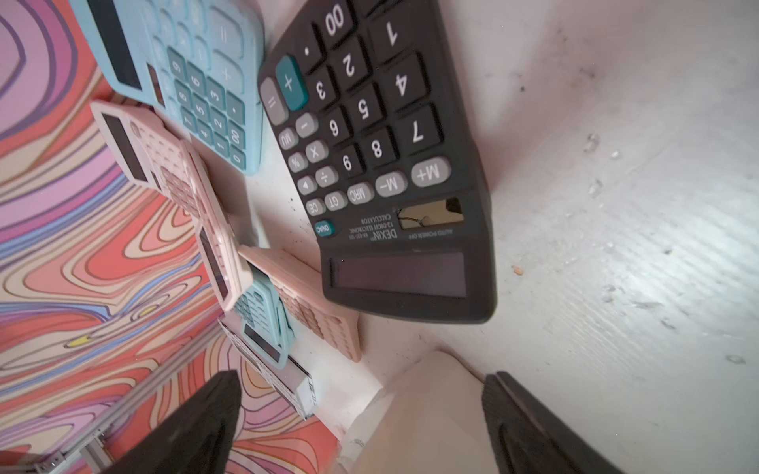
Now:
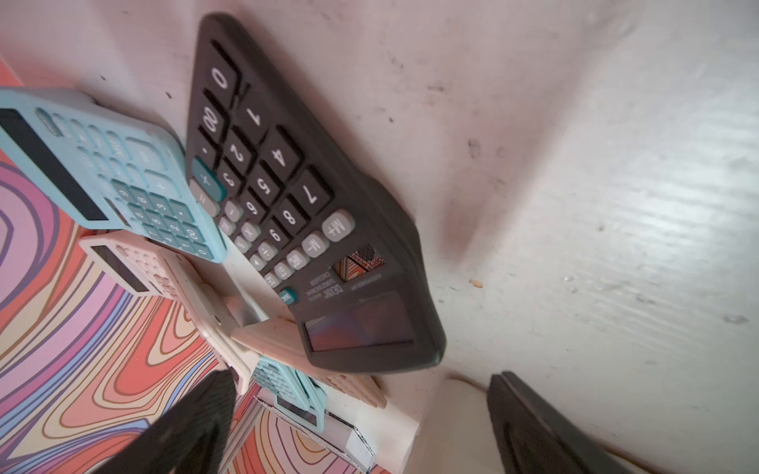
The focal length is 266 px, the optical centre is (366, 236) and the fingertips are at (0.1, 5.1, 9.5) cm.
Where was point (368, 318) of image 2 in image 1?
[414, 269]
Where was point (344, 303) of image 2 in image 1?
[392, 249]
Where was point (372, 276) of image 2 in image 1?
[441, 230]
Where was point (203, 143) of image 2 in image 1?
[309, 43]
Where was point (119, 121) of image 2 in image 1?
out of view
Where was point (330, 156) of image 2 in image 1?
[456, 100]
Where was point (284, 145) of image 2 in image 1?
[415, 73]
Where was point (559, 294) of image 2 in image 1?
[592, 300]
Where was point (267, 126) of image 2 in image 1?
[403, 48]
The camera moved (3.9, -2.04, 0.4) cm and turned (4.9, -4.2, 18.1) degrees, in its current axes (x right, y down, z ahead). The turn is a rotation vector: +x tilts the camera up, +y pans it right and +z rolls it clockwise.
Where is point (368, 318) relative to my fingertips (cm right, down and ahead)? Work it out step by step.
Match in image 1: (414, 269)
Lens distortion: small
Corrected for the turn = (414, 269) rotated by (-4.9, 4.2, -18.1) degrees = (447, 273)
Shift in x = 447 - 368 = 79 px
Pixels from centre = 447 - 366 = 81 px
Depth = (focal length * move right - pixels from centre * move ahead) / shift = (266 * 3.9 - 81 * 0.4) / 79 = (1037.4 - 32.4) / 79 = 1005 / 79 = 12.7 cm
Right of the camera ~ 0.1 cm
Down from the camera ~ 3.7 cm
From the fingertips = (right, down, depth) - fingertips = (0.1, 3.7, 12.7) - (0.1, 5.1, 9.5) = (0.0, -1.4, 3.2) cm
Would closing now pinch that exact spot? no
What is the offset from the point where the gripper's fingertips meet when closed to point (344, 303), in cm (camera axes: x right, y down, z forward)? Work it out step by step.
Match in image 1: (392, 249)
Lens distortion: small
Corrected for the turn = (392, 249) rotated by (-4.9, 4.2, -18.1) degrees = (418, 260)
Shift in x = 418 - 344 = 74 px
Pixels from centre = 418 - 366 = 52 px
Depth = (focal length * move right - pixels from centre * move ahead) / shift = (266 * 3.9 - 52 * 0.4) / 74 = (1037.4 - 20.8) / 74 = 1016.6 / 74 = 13.7 cm
Right of the camera ~ -1.1 cm
Down from the camera ~ 3.3 cm
From the fingertips = (right, down, depth) - fingertips = (-1.1, 3.3, 13.7) - (0.1, 5.1, 9.5) = (-1.2, -1.8, 4.2) cm
Would closing now pinch that exact spot? no
